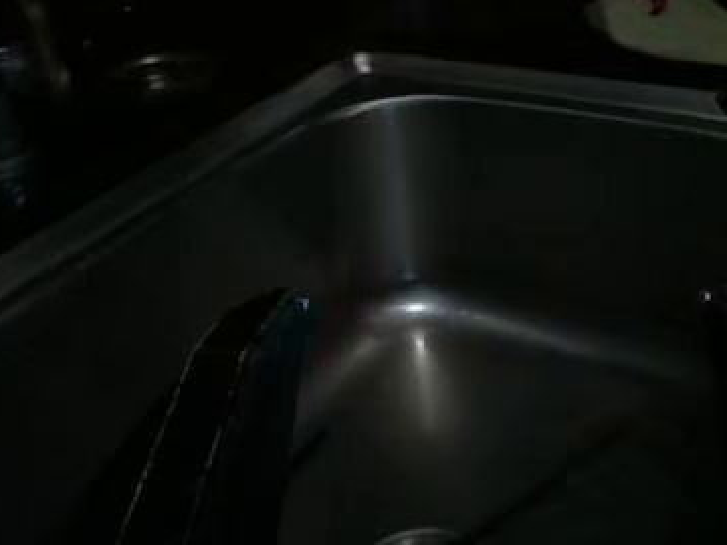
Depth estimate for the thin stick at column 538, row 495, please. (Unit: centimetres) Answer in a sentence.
The thin stick at column 538, row 495 sits 51.4 cm from the camera.
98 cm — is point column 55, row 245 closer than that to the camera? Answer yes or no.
yes
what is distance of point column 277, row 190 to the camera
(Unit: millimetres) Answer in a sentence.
In camera coordinates, point column 277, row 190 has a depth of 519 mm.
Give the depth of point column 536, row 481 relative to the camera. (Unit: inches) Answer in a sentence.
The distance from the camera to point column 536, row 481 is 20.6 in.
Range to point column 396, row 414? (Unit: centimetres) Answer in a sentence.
Point column 396, row 414 appears at a camera distance of 57.7 cm.
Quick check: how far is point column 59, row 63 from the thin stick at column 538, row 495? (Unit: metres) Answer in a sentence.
distance from point column 59, row 63 to the thin stick at column 538, row 495 is roughly 0.366 m
